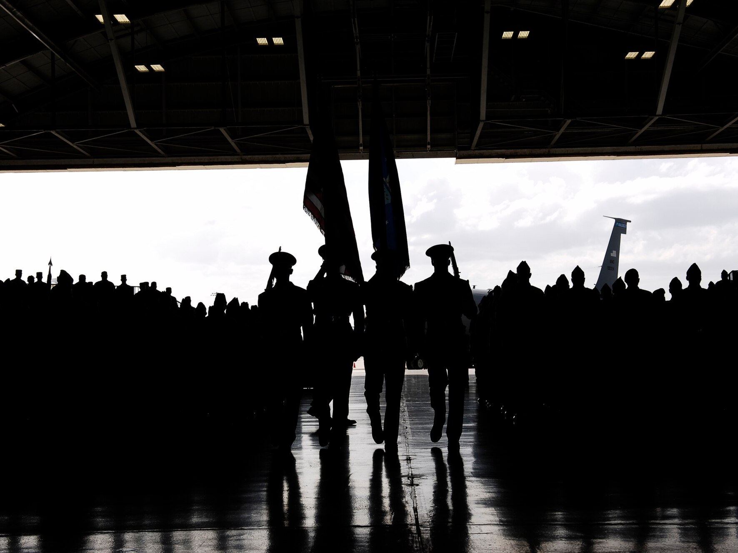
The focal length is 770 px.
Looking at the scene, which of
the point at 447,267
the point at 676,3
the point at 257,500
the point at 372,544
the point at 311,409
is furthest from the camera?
the point at 676,3

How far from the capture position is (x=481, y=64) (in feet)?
55.8

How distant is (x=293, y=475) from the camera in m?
5.65

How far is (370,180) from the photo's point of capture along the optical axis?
9.67 metres

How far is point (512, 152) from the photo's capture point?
2193cm

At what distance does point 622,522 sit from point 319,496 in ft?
5.88

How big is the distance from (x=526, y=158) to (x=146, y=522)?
19.7 metres

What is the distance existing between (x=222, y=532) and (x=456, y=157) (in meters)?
18.7

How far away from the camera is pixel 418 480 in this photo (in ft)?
17.1

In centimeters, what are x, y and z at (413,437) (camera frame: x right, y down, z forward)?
(46, 168, 806)

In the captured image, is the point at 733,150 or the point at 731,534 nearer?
the point at 731,534

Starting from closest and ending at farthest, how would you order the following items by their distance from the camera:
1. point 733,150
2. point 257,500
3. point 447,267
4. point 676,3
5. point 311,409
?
point 257,500 < point 447,267 < point 311,409 < point 676,3 < point 733,150

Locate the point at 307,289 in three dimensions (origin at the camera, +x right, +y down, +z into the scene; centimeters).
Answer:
(-58, 12, 724)

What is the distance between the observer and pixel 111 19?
17.6m

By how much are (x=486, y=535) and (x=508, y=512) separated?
0.60 m

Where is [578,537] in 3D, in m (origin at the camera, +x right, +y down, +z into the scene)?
(0.97, 1.21, 3.56)

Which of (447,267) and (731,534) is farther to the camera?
(447,267)

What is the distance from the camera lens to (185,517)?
13.7ft

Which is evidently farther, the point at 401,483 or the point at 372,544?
the point at 401,483

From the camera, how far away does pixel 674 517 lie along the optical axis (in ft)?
13.1

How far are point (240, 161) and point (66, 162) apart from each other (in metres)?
5.02

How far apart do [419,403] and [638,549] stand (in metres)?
9.21

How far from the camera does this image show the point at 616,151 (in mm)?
21756
